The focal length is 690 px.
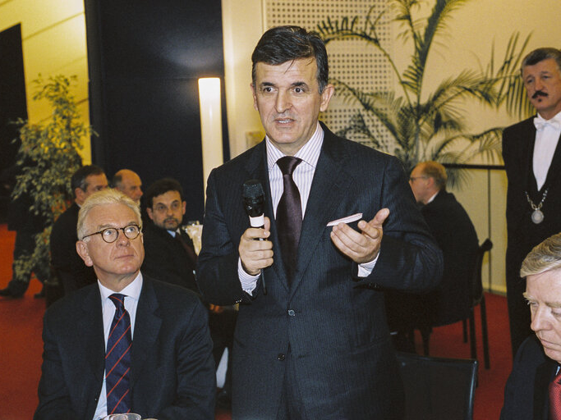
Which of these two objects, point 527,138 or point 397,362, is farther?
point 527,138

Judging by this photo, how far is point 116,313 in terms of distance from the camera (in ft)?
8.05

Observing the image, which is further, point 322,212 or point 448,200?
point 448,200

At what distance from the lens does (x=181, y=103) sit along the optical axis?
7263 millimetres

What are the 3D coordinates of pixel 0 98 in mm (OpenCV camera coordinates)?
(-6112, -2447, 15055)

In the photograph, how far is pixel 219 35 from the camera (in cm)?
737

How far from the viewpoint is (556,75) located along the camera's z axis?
3583mm

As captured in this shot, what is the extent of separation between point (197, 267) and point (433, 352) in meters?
3.96

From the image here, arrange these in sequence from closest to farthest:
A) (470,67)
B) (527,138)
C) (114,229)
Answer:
(114,229), (527,138), (470,67)

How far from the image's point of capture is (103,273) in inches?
98.5

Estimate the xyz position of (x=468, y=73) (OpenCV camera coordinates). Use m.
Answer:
(2.03, -1.48, 7.54)

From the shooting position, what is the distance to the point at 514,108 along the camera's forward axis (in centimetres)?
696

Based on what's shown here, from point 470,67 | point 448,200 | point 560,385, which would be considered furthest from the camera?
point 470,67

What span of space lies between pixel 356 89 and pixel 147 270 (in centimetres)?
425

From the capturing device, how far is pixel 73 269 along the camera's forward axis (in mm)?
4540

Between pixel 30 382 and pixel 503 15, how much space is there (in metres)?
5.73

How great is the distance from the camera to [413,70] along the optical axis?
25.0 feet

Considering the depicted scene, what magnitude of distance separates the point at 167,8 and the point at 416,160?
315 centimetres

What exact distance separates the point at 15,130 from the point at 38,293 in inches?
312

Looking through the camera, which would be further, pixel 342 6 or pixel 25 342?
pixel 342 6

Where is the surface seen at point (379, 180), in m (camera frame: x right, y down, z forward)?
(0.27, -0.08, 1.88)

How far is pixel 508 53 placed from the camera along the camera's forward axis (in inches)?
280

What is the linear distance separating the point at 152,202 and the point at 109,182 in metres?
2.58
